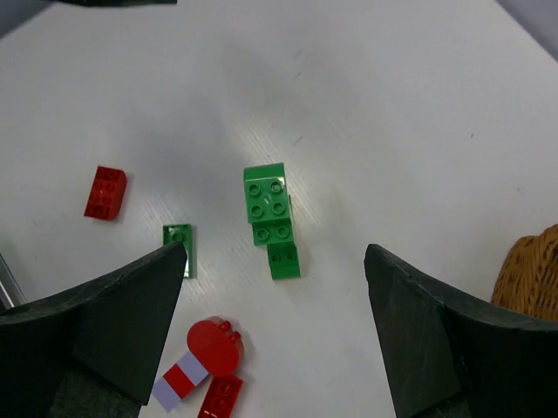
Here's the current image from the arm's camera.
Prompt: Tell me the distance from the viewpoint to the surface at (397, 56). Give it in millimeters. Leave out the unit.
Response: 429

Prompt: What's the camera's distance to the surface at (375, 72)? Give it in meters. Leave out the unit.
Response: 0.427

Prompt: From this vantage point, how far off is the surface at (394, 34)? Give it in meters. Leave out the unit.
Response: 0.434

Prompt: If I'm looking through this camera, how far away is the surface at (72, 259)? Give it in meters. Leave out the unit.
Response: 0.412

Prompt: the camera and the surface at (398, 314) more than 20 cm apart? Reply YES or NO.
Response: NO

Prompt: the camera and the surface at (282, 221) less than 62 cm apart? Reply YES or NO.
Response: YES

